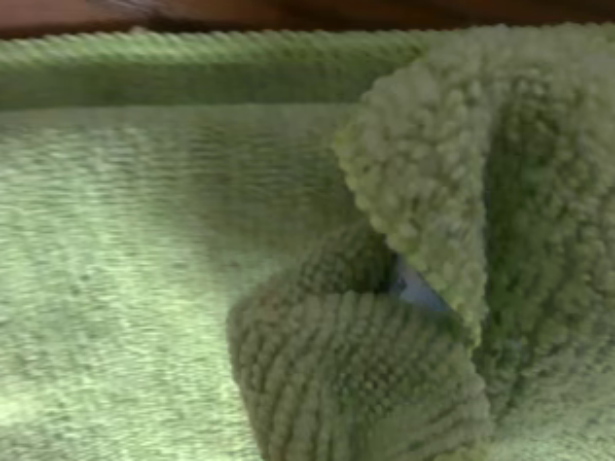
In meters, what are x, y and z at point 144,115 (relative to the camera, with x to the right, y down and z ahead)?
(-0.027, -0.019, 0.107)

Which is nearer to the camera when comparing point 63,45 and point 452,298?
point 452,298

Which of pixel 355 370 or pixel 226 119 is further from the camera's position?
pixel 226 119

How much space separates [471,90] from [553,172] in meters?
0.02

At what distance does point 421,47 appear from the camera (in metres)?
0.11

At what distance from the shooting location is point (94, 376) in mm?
122

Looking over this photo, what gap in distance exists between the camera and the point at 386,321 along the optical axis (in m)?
0.08

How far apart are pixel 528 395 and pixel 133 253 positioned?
7.0cm

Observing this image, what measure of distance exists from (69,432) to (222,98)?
7.3 centimetres

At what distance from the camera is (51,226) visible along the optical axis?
109 mm

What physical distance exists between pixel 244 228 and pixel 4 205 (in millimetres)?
40

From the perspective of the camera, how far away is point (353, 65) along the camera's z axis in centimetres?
11.2

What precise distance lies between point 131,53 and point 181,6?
0.01 metres

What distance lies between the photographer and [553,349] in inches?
3.58

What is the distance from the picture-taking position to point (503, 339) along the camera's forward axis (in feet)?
0.30

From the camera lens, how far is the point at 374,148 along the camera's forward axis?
79 mm

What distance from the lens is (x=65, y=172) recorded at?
0.11 meters

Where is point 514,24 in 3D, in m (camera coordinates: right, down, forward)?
(0.038, -0.038, 0.115)

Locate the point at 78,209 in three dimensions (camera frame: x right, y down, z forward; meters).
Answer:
(-0.039, -0.004, 0.108)

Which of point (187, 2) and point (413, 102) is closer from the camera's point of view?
point (413, 102)
